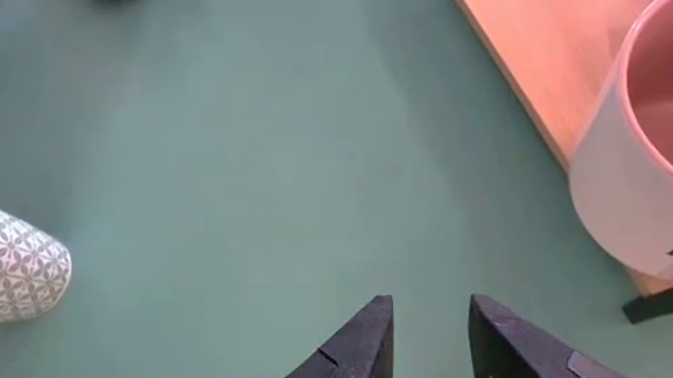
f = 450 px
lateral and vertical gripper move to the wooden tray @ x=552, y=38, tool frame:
right by 8.3 centimetres and up by 7.9 centimetres
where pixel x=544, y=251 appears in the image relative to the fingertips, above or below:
above
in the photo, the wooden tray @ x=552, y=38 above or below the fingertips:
above
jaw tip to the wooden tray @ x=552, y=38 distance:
23.1 centimetres
